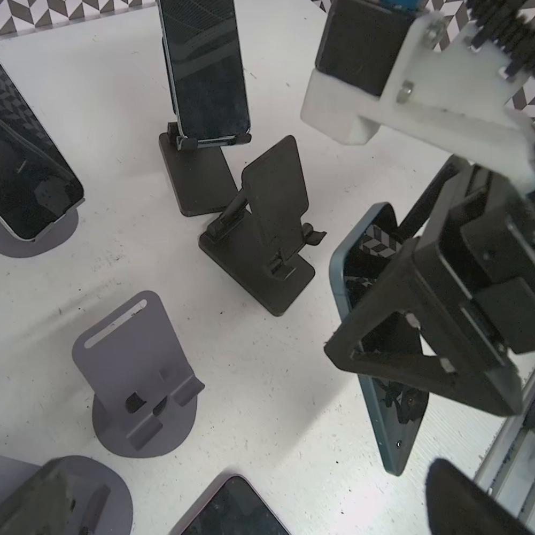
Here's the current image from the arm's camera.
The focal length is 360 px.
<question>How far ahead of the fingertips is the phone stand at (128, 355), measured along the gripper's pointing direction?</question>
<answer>4 inches.</answer>
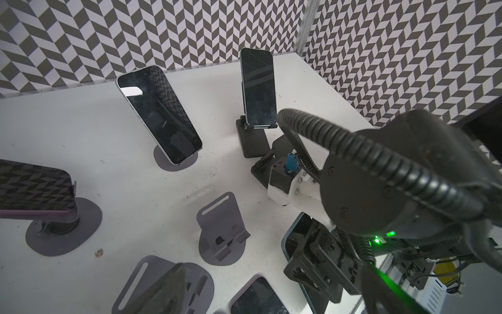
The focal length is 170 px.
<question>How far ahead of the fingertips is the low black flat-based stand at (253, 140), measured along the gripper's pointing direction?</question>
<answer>15 inches.</answer>
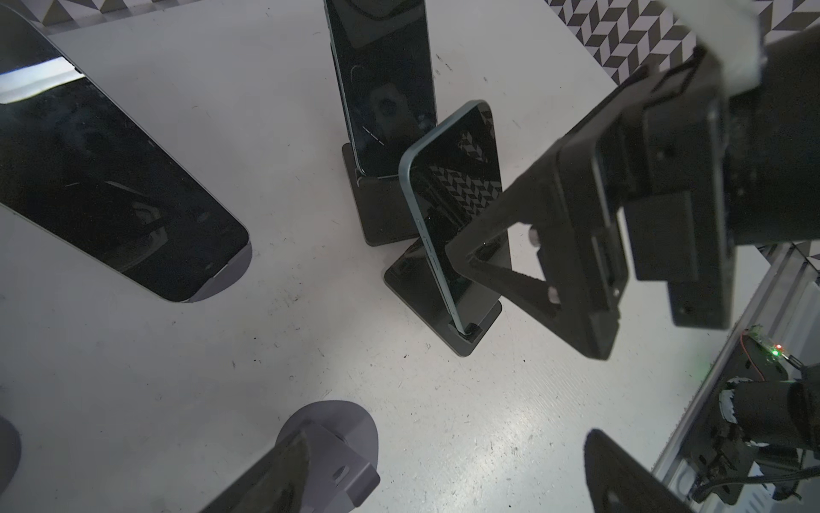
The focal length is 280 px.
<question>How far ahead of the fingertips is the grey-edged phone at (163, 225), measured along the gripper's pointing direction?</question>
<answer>5 inches.</answer>
